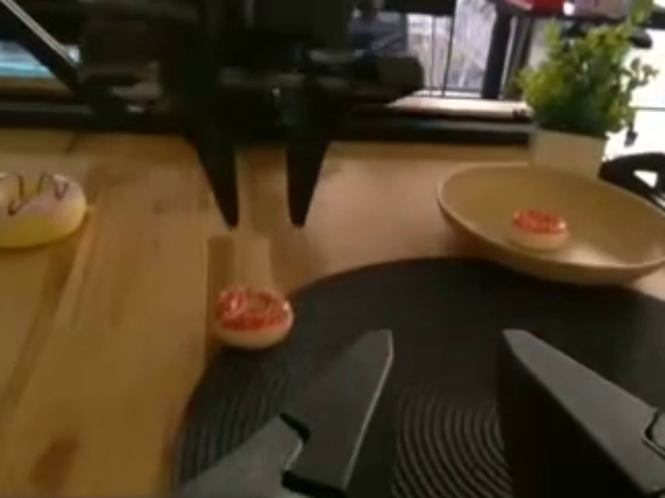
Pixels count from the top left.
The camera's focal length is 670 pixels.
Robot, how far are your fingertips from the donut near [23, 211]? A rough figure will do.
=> ~44 cm.
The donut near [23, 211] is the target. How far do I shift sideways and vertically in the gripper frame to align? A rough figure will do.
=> Left 26 cm / down 8 cm.
